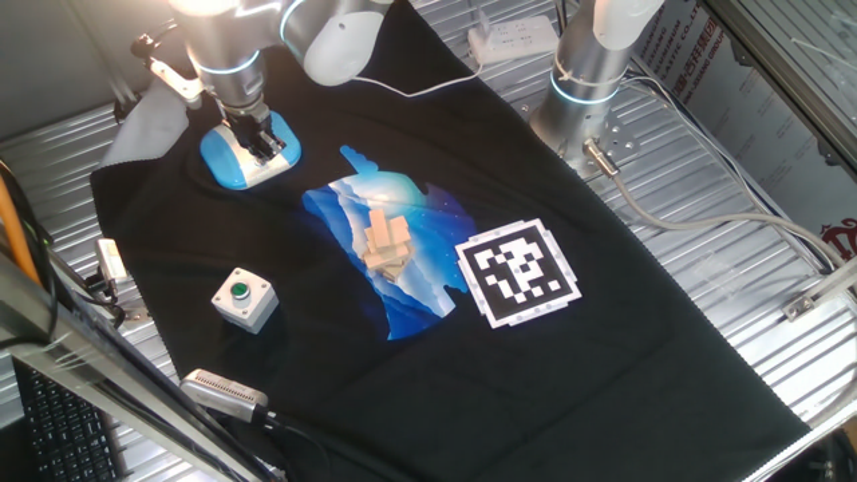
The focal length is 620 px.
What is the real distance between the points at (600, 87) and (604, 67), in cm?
4.8
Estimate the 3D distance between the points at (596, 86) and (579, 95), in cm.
3.6
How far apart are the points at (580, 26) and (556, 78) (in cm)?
12.8
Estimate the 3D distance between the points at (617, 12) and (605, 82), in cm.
16.1
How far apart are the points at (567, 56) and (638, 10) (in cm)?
15.0
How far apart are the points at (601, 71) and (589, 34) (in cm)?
7.8
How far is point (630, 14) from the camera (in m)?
0.911
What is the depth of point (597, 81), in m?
1.041
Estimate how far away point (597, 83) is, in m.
1.047
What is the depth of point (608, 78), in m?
1.040
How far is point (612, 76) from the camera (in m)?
1.041
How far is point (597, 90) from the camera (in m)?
1.062
